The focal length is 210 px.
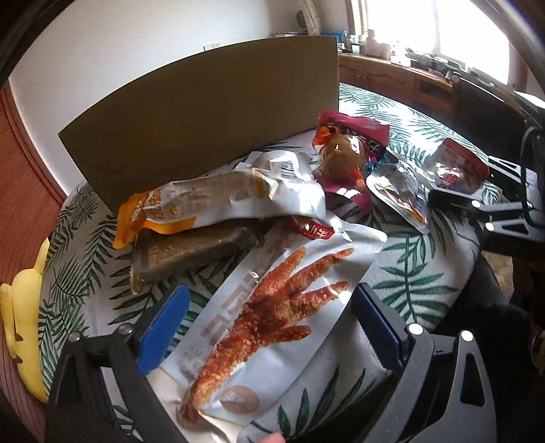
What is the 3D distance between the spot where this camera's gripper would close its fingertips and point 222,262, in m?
0.04

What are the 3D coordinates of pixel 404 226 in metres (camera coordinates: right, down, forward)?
(0.102, 0.000, 0.137)

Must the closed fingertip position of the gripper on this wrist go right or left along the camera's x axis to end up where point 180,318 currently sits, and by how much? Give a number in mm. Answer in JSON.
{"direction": "left", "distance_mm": 48}

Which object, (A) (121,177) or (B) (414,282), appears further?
(A) (121,177)

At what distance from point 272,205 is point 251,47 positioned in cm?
14.9

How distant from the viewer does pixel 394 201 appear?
13.8 cm

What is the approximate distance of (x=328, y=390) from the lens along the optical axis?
7.9cm

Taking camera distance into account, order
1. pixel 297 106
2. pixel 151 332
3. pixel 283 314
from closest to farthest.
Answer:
1. pixel 151 332
2. pixel 283 314
3. pixel 297 106

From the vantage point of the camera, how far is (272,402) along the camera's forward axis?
0.245ft

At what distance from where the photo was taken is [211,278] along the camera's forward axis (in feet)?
0.44

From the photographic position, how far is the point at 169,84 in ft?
0.42

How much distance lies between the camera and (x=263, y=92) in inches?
6.96

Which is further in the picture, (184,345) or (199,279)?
(199,279)

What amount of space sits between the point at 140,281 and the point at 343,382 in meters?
0.14

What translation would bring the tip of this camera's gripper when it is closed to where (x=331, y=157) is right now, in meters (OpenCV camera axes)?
(0.047, -0.087, 0.020)

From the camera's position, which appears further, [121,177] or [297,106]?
[297,106]

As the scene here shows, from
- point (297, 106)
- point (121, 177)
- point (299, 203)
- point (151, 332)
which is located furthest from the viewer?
point (297, 106)

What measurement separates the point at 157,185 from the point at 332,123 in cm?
18.5

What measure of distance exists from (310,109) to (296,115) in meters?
0.02

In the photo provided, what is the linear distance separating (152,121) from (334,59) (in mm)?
208

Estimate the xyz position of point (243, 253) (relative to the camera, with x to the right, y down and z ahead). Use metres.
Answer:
(-0.019, 0.019, 0.143)

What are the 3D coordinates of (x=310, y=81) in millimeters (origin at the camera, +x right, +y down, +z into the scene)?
(44, -161, 189)

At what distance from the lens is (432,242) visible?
0.405 feet

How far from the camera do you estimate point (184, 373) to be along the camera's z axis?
0.09 m

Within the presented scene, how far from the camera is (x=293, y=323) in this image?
3.72 inches

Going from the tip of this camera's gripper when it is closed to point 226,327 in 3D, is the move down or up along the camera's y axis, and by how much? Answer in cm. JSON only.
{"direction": "down", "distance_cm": 1.9}

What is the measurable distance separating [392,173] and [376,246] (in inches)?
2.99
